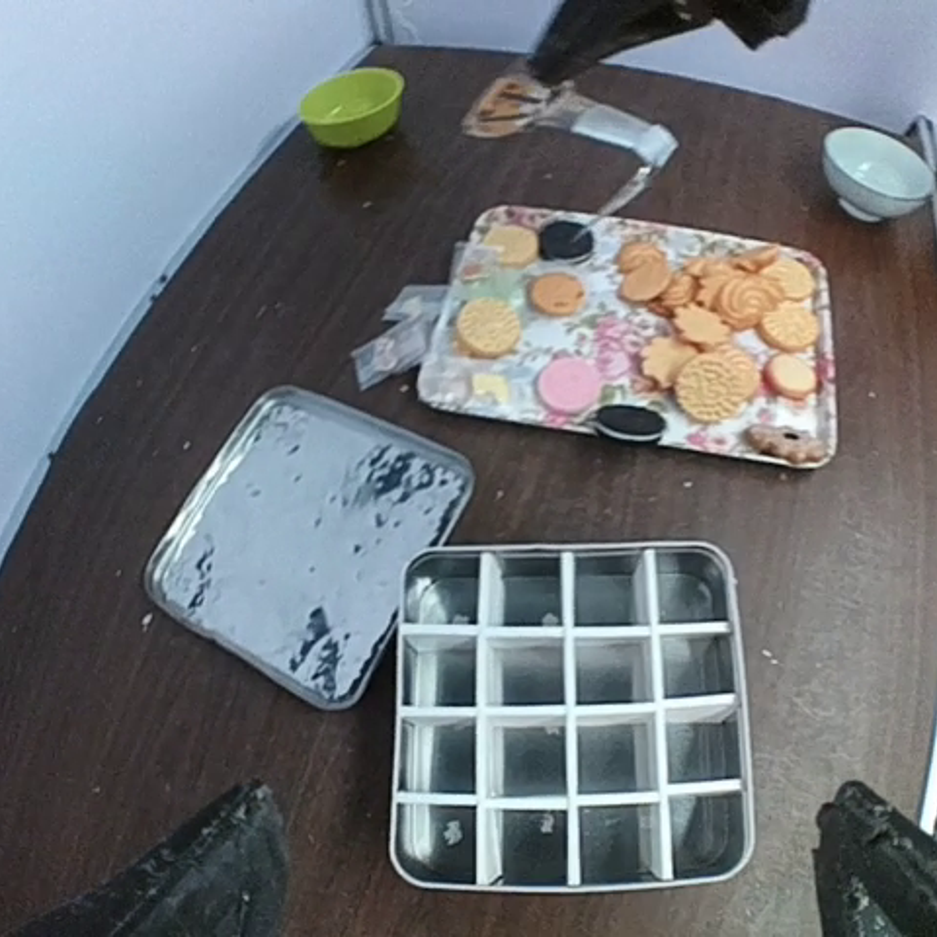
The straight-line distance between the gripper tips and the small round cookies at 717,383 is 0.374 metres.
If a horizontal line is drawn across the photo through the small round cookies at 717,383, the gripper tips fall below it.
